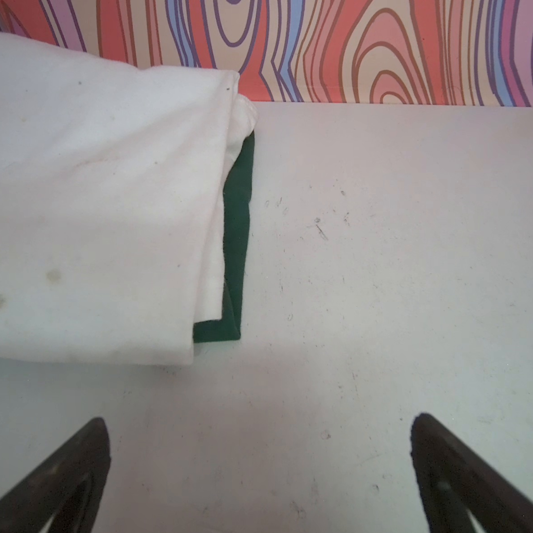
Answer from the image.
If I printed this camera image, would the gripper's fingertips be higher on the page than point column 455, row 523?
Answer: Yes.
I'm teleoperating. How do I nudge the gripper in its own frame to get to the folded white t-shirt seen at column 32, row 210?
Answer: 11.3 centimetres left, 4.1 centimetres up and 9.1 centimetres forward to reach the folded white t-shirt seen at column 32, row 210.
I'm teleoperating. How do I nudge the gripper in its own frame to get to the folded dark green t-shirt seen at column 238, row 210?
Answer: 1.1 centimetres left, 1.8 centimetres up and 16.7 centimetres forward to reach the folded dark green t-shirt seen at column 238, row 210.
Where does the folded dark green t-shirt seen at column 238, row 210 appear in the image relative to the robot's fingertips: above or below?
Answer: In the image, the folded dark green t-shirt seen at column 238, row 210 is above the robot's fingertips.
